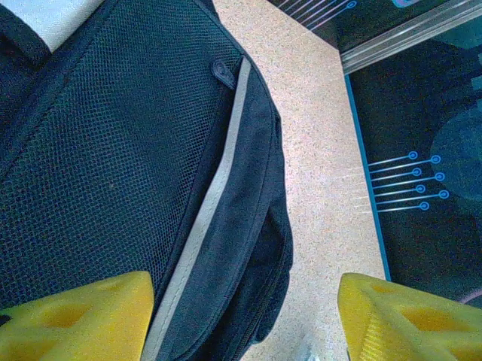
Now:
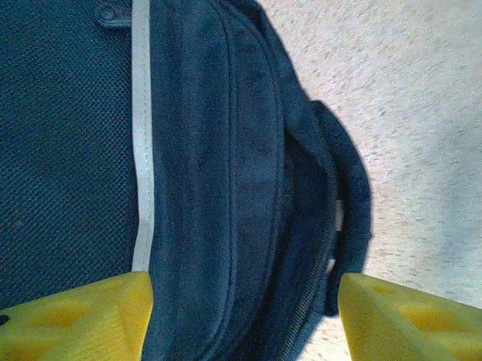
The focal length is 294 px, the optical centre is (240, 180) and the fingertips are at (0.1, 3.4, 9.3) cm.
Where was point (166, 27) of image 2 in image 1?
[247, 102]
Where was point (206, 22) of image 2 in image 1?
[263, 112]
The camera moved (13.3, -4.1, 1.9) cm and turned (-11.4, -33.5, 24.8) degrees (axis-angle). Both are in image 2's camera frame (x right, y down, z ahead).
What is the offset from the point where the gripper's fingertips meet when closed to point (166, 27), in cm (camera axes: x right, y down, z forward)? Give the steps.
Same point in image 1: (247, 102)
Lens distortion: small
Corrected for the turn = (247, 102) rotated by (11.4, 33.5, -24.8) degrees = (385, -24)
Parallax in x = 385 − 166 = 219 px
Pixels from centre = 385 − 240 = 145 px
Depth = (focal length × move right − pixels from centre × move ahead) ÷ parallax = (294 × 13.3 − 145 × 1.9) ÷ 219 = (3910.2 − 275.5) ÷ 219 = 3634.7 ÷ 219 = 16.6 cm
Right of the camera = (x − centre x) × depth ÷ focal length = (166 − 240) × 16.6 ÷ 294 = -4.2 cm
Down from the camera = (y − centre y) × depth ÷ focal length = (27 − 180) × 16.6 ÷ 294 = -8.6 cm
From the fingertips = (right, down, depth) − fingertips = (-4.2, -8.6, 16.6) − (0.1, 3.4, 9.3) = (-4.3, -12.0, 7.3) cm
Between the fingers? no
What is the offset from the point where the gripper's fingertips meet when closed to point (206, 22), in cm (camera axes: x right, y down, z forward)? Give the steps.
Same point in image 1: (263, 112)
Lens distortion: small
Corrected for the turn = (263, 112) rotated by (11.4, 33.5, -24.8) degrees = (412, -27)
Parallax in x = 412 − 206 = 206 px
Pixels from centre = 412 − 240 = 172 px
Depth = (focal length × move right − pixels from centre × move ahead) ÷ parallax = (294 × 13.3 − 172 × 1.9) ÷ 206 = (3910.2 − 326.8) ÷ 206 = 3583.4 ÷ 206 = 17.4 cm
Right of the camera = (x − centre x) × depth ÷ focal length = (206 − 240) × 17.4 ÷ 294 = -2.0 cm
Down from the camera = (y − centre y) × depth ÷ focal length = (22 − 180) × 17.4 ÷ 294 = -9.4 cm
From the fingertips = (right, down, depth) − fingertips = (-2.0, -9.4, 17.4) − (0.1, 3.4, 9.3) = (-2.1, -12.8, 8.1) cm
Between the fingers? no
